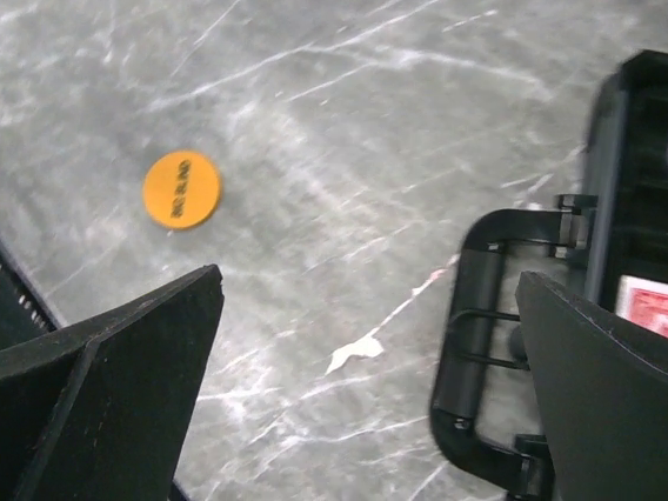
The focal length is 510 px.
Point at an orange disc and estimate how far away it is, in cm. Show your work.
Position in the image: (181, 188)
Opposite edges: (142, 189), (220, 189)
Apparent size = 220 - 142 = 78 px
Physical size: about 4.9 cm
Depth = focal length * physical size / apparent size = 510 * 4.9 / 78 = 32.0 cm
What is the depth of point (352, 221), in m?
0.304
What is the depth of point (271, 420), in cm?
28.6
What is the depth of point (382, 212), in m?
0.304
